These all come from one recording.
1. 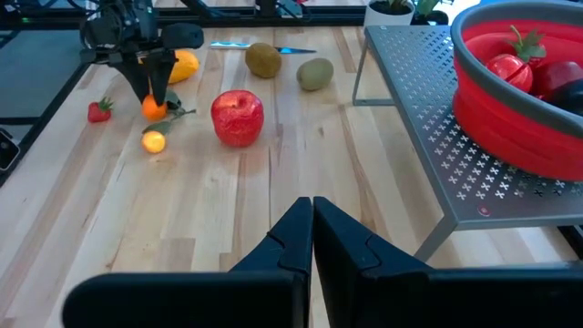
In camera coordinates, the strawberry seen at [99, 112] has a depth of 46.8cm.
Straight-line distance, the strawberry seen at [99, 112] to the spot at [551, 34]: 59.1cm.
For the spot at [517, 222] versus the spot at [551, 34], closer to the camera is the spot at [517, 222].
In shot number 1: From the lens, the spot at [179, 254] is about 33.7cm away.
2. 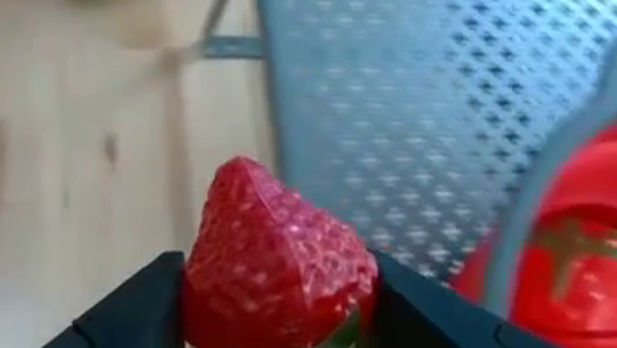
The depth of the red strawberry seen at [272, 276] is 9.0cm.
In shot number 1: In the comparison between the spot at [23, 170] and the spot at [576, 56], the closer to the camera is the spot at [576, 56].
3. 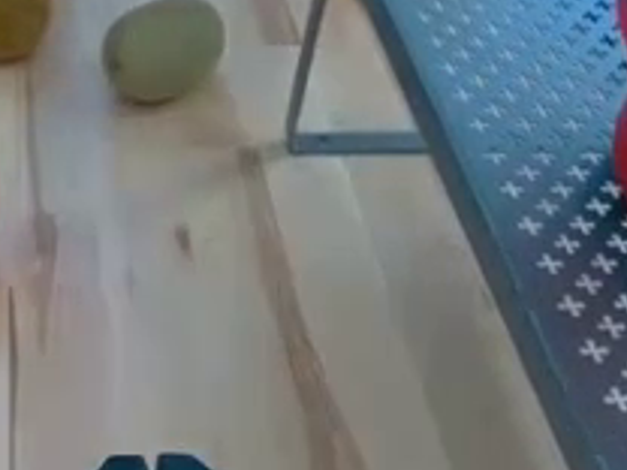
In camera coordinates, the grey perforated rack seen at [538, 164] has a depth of 33.1cm.
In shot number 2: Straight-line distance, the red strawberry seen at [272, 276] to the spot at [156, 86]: 29.5cm.
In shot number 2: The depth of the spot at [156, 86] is 36.0cm.
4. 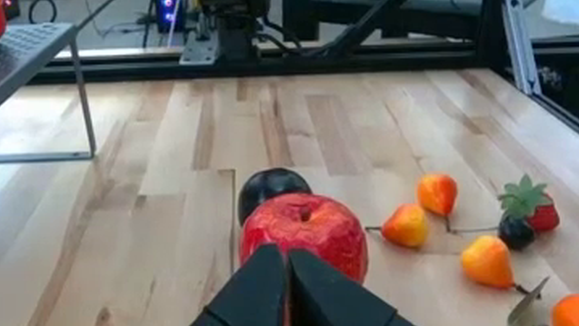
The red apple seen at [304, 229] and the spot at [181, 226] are 17.6cm apart.
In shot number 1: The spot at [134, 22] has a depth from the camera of 39.6cm.
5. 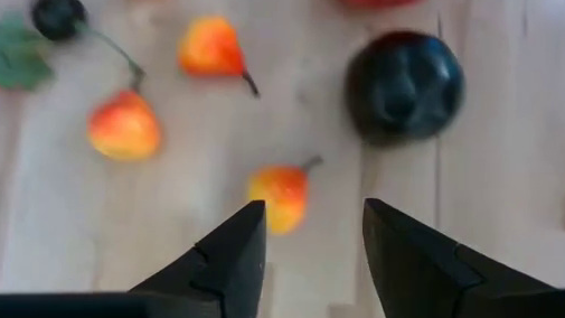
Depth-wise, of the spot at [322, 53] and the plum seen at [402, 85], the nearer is the plum seen at [402, 85].
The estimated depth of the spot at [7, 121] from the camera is 18.4cm.
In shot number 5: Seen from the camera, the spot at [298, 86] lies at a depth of 20.0cm.
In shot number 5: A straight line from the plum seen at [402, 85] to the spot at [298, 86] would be 6.1cm long.
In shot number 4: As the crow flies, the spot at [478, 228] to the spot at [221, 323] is 42.4cm.
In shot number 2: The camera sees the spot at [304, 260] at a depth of 9.2cm.
